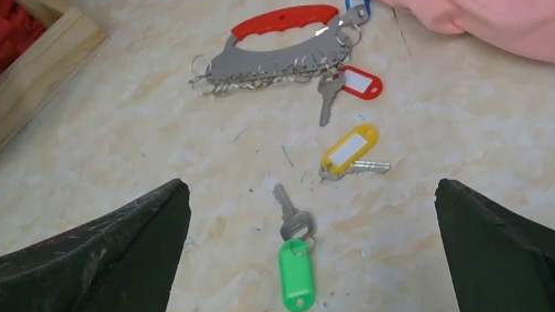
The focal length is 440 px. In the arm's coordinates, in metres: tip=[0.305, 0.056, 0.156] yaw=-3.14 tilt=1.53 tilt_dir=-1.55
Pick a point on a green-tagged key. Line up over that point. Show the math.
Green-tagged key: pixel (294, 257)
Spot straight below the gripper: (404, 303)
Error right in the image: about -0.069 m
Error up in the image: about 0.035 m
Image right, in the arm's axes = (cos(yaw), sin(yaw)) = (cos(-3.14), sin(-3.14)) = (-1.000, -0.002)
Image up, in the arm's axes = (-sin(yaw), cos(yaw)) = (0.002, -1.000)
Move = error right * image right + error up * image up = -0.069 * (-1.000, -0.002) + 0.035 * (0.002, -1.000) = (0.069, -0.035) m
New position = tip + move = (0.305, 0.056) + (0.069, -0.035) = (0.374, 0.021) m
Length of the move = sqrt(0.069^2 + (-0.035)^2) = 0.077 m
Lined up already (within 0.02 m)? 0.077 >= 0.02, so no
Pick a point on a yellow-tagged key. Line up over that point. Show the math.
Yellow-tagged key: pixel (363, 138)
Spot straight below the gripper: (404, 303)
Error right in the image: about -0.016 m
Error up in the image: about 0.120 m
Image right, in the arm's axes = (cos(yaw), sin(yaw)) = (cos(-3.14), sin(-3.14)) = (-1.000, -0.002)
Image up, in the arm's axes = (-sin(yaw), cos(yaw)) = (0.002, -1.000)
Move = error right * image right + error up * image up = -0.016 * (-1.000, -0.002) + 0.120 * (0.002, -1.000) = (0.016, -0.120) m
New position = tip + move = (0.305, 0.056) + (0.016, -0.120) = (0.321, -0.064) m
Length of the move = sqrt(0.016^2 + (-0.120)^2) = 0.121 m
Lined up already (within 0.02 m)? 0.121 >= 0.02, so no
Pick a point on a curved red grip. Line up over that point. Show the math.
Curved red grip: pixel (280, 20)
Spot straight below the gripper: (404, 303)
Error right in the image: about -0.091 m
Error up in the image: about 0.278 m
Image right, in the arm's axes = (cos(yaw), sin(yaw)) = (cos(-3.14), sin(-3.14)) = (-1.000, -0.002)
Image up, in the arm's axes = (-sin(yaw), cos(yaw)) = (0.002, -1.000)
Move = error right * image right + error up * image up = -0.091 * (-1.000, -0.002) + 0.278 * (0.002, -1.000) = (0.092, -0.278) m
New position = tip + move = (0.305, 0.056) + (0.092, -0.278) = (0.397, -0.222) m
Length of the move = sqrt(0.092^2 + (-0.278)^2) = 0.293 m
Lined up already (within 0.02 m)? 0.293 >= 0.02, so no
